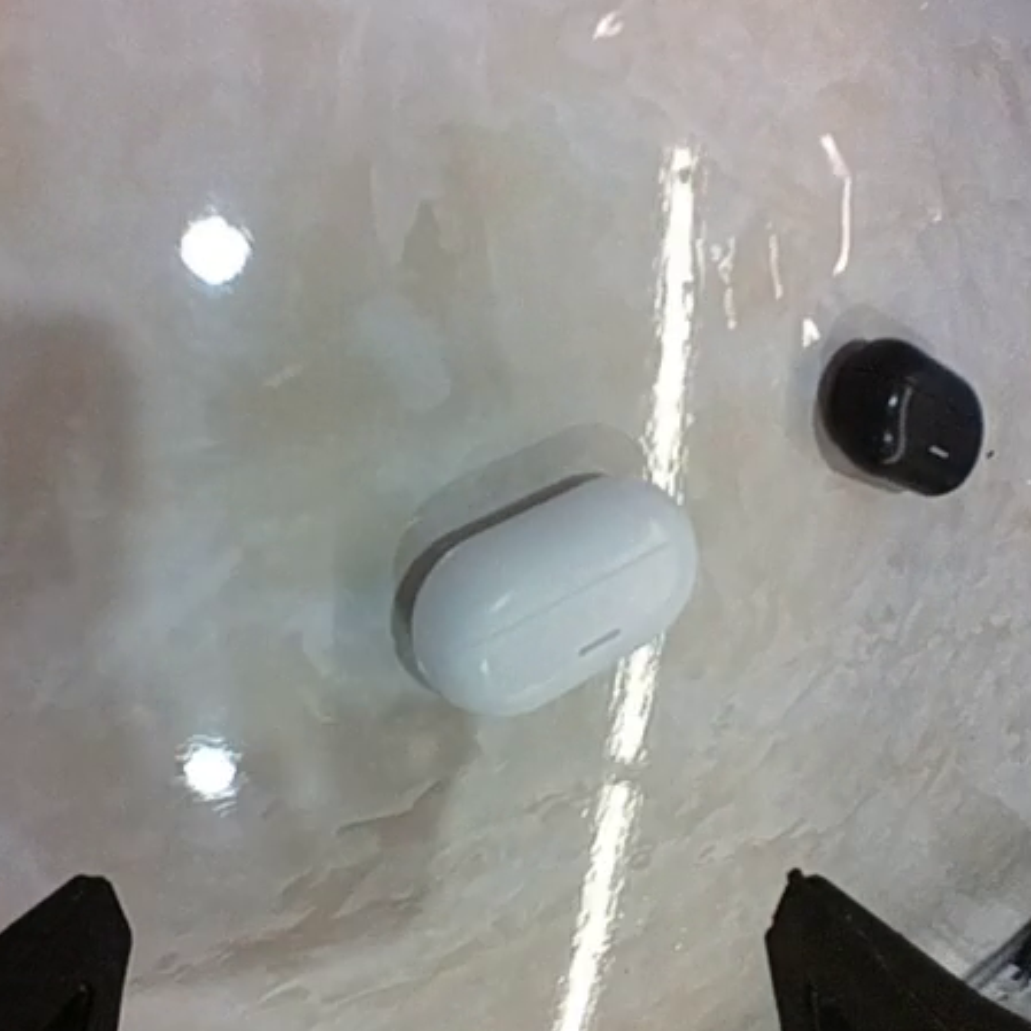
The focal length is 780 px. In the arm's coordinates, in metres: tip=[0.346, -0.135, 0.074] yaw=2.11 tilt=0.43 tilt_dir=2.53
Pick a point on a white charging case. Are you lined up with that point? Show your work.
White charging case: at (575, 577)
Going straight down, the gripper lands at: (303, 693)
Gap right in the picture ≈ 0.051 m
Gap up in the picture ≈ 0.027 m
Picture right, in the arm's axes = (cos(yaw), sin(yaw)) = (cos(2.11), sin(2.11)) = (-0.513, 0.858)
Picture up, in the arm's axes = (-sin(yaw), cos(yaw)) = (-0.858, -0.513)
Move = gap right × picture right + gap up × picture up = 0.051 × (-0.513, 0.858) + 0.027 × (-0.858, -0.513) = (-0.049, 0.030) m
New position = tip + move = (0.346, -0.135) + (-0.049, 0.030) = (0.297, -0.105) m
Length of the move = √((-0.049)² + 0.030²) = 0.057 m
Lined up (within 0.02 m)? 0.057 ≥ 0.02, so no
